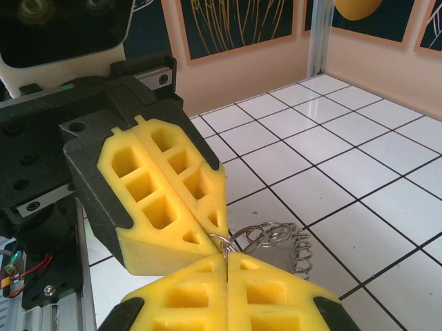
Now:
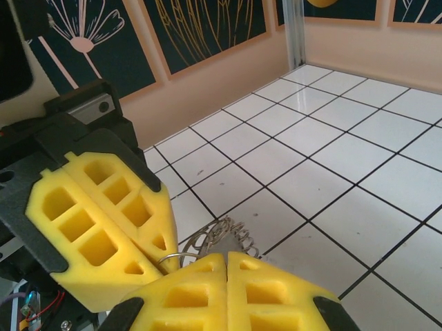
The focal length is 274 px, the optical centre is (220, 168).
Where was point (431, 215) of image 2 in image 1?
[428, 241]
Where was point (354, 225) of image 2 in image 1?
[351, 238]
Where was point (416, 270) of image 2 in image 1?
[406, 292]
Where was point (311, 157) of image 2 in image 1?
[318, 166]
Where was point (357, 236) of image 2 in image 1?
[352, 249]
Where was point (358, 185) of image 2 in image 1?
[361, 200]
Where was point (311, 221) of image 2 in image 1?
[309, 227]
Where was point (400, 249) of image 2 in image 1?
[393, 270]
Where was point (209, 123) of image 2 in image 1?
[220, 114]
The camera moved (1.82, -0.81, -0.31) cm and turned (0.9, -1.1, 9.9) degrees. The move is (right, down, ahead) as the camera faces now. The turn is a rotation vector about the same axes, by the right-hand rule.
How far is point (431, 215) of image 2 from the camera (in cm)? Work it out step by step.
Same point in image 1: (428, 241)
Lens distortion: small
Without the rotation = (428, 241) rotated by (-0.9, 1.1, -9.9) degrees = (447, 209)
Shift in x = 447 - 431 = 16 px
Pixels from centre = 447 - 220 = 227 px
Depth = (focal length * move right - pixels from centre * move ahead) / shift = (274 * 1.82 - 227 * (-0.31)) / 16 = (498.68 - (-70.37)) / 16 = 569.05 / 16 = 35.6 cm
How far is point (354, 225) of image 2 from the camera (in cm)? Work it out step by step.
Same point in image 1: (351, 238)
Lens distortion: small
Without the rotation = (351, 238) rotated by (-0.9, 1.1, -9.9) degrees = (369, 219)
Shift in x = 369 - 354 = 15 px
Pixels from centre = 369 - 220 = 149 px
Depth = (focal length * move right - pixels from centre * move ahead) / shift = (274 * 1.82 - 149 * (-0.31)) / 15 = (498.68 - (-46.19)) / 15 = 544.87 / 15 = 36.3 cm
